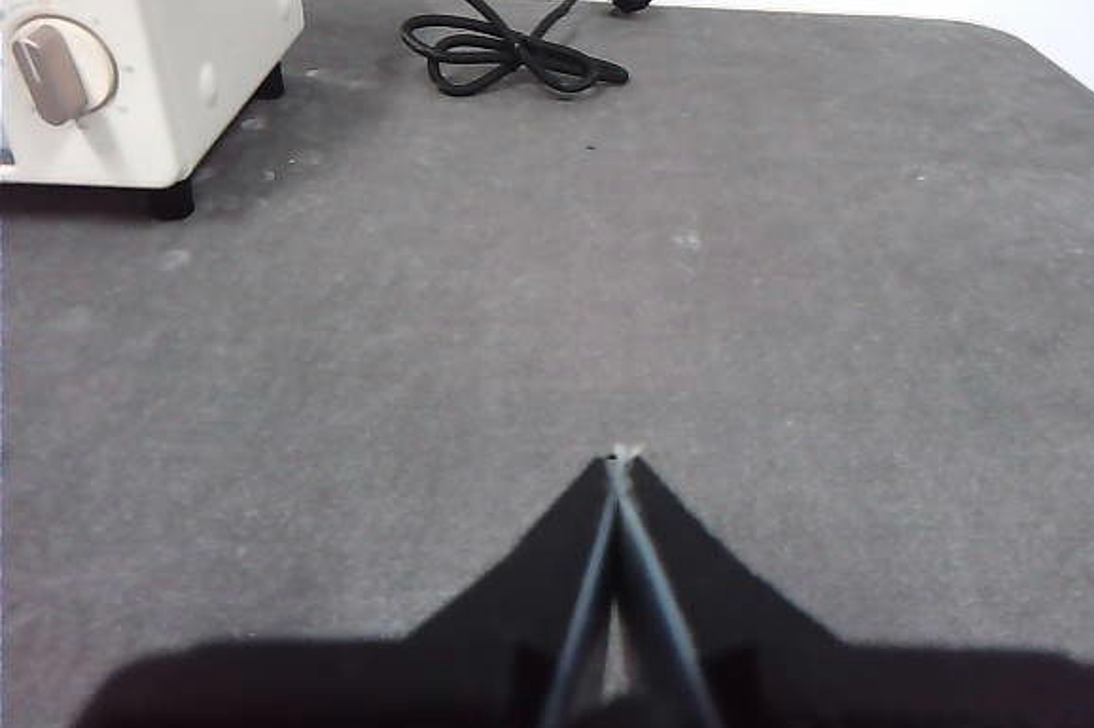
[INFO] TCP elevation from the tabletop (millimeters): 109
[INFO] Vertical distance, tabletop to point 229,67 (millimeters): 51
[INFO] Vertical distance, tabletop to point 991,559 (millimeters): 0
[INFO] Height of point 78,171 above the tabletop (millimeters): 35
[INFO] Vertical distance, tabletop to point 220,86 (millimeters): 47
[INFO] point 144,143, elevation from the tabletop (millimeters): 48
